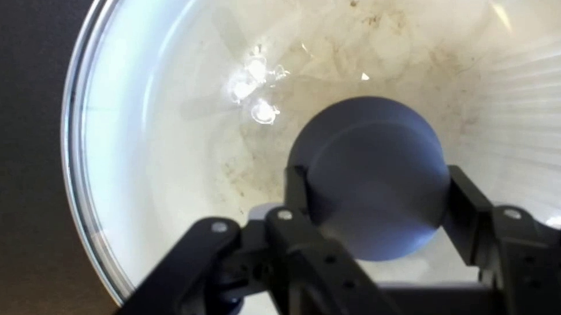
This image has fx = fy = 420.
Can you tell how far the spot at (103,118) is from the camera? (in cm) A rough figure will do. About 21 centimeters.
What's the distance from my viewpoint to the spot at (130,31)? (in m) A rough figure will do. About 0.20 meters.
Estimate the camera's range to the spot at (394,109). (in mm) About 162 millimeters.
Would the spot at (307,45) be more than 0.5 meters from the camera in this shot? No.
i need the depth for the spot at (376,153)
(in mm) About 154 millimeters.
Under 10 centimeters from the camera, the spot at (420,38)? No.
